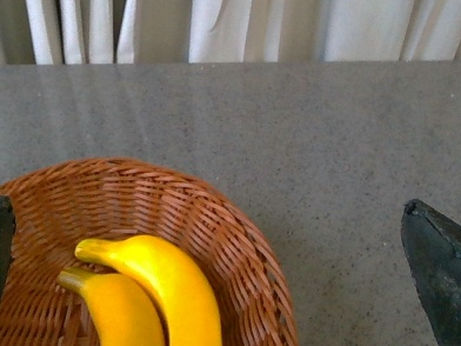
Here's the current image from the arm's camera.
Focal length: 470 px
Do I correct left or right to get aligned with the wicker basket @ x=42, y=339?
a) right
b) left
b) left
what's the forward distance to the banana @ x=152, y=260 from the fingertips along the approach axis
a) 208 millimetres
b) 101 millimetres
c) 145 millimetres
c) 145 millimetres
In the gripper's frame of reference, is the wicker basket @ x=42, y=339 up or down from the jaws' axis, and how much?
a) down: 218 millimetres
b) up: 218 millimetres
a) down: 218 millimetres
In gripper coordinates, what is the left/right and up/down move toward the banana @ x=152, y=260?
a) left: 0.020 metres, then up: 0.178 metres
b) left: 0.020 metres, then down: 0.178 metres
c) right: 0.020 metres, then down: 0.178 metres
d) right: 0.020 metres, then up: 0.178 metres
b) left: 0.020 metres, then down: 0.178 metres
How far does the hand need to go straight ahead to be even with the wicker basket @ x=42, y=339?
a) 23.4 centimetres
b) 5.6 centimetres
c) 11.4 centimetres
c) 11.4 centimetres
